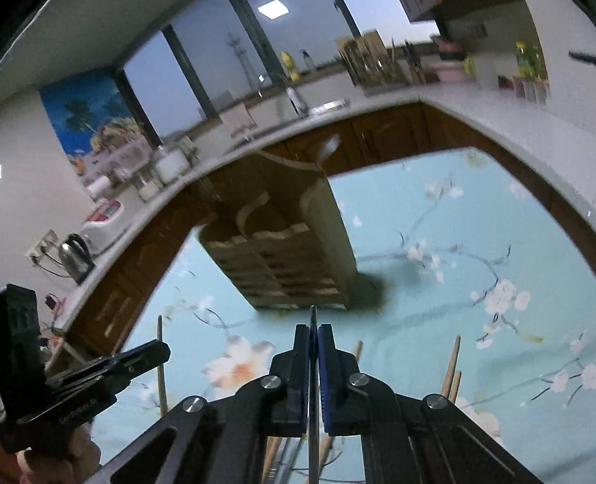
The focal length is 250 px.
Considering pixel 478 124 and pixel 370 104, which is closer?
pixel 478 124

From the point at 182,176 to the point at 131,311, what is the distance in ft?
3.648

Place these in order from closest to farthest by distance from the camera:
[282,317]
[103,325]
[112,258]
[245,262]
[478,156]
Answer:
[245,262] → [282,317] → [478,156] → [103,325] → [112,258]

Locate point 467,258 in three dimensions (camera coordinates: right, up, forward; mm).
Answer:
(201, -15, 252)

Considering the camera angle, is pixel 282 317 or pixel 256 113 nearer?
pixel 282 317

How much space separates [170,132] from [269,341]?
94.16 inches

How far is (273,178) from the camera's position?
0.891ft

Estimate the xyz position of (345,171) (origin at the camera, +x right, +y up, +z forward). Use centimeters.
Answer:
(24.4, 37.5, 128.2)

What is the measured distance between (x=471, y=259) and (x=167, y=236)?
1419 millimetres

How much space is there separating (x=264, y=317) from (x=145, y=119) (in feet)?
8.283

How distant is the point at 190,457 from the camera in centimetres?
4.1

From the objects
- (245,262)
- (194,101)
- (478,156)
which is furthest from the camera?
(194,101)

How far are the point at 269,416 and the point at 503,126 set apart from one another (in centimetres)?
64.9

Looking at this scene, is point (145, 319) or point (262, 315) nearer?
point (262, 315)

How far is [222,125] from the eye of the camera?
1.783 metres

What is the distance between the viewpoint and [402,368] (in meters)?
0.194

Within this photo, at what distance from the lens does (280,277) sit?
0.917ft

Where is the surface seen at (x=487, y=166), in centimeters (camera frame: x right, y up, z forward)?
(36.7, 16.1, 38.0)

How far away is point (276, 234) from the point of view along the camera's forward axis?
0.240 m

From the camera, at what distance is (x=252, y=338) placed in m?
0.301

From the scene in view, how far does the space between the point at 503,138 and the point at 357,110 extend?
0.838 m

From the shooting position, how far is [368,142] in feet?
3.803

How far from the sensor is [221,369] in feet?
0.914
